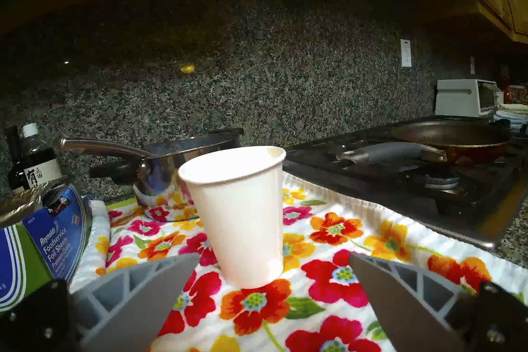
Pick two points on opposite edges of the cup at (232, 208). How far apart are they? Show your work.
Actual size ≈ 12.4 cm
Edges: (232, 148), (232, 284)
Apparent size = 284 − 148 = 136 px
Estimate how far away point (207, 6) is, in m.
0.493
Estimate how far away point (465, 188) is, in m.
0.259
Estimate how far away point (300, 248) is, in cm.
23.8
